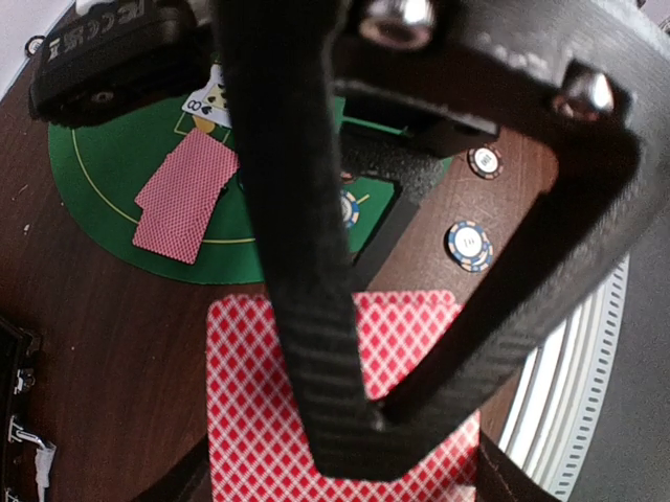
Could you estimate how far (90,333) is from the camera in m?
0.262

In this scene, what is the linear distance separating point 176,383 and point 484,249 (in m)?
0.299

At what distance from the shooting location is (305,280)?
0.037 metres

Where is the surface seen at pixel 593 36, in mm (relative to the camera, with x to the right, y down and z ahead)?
(28, -25, 27)

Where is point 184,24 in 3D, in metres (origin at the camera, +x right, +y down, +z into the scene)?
(-0.041, -0.062, 0.071)

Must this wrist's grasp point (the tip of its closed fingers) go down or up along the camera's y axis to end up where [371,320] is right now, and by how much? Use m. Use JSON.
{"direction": "up", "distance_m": 0.040}

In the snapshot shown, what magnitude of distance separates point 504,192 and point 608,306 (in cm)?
18.3

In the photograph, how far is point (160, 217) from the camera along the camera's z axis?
0.894ft

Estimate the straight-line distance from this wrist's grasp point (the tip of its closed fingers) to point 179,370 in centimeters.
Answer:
22.8

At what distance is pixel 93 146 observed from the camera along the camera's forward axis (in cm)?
28.5

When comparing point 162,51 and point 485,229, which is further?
point 485,229

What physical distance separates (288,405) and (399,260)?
0.243m

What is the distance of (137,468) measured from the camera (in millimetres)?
247

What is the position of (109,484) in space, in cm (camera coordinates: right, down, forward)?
(-22.6, 21.5, 23.9)

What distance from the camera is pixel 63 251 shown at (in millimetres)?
269

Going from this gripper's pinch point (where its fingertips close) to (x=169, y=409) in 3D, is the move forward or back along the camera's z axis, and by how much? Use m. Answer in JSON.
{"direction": "forward", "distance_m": 0.168}

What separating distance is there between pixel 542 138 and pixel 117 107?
0.115 metres

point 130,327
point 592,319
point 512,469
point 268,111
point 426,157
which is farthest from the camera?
point 592,319

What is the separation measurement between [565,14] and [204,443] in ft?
0.334

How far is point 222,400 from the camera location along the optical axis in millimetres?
69

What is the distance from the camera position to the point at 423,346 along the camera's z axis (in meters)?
0.075

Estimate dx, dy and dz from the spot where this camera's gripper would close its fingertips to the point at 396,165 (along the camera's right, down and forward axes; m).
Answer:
(0.021, -0.093, 0.050)

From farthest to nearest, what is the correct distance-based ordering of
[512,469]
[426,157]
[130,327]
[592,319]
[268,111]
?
[592,319] → [130,327] → [426,157] → [512,469] → [268,111]

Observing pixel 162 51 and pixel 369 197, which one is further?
pixel 369 197

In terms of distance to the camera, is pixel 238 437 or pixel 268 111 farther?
pixel 238 437

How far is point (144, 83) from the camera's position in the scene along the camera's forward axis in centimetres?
8.1

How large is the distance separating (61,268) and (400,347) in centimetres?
34.6
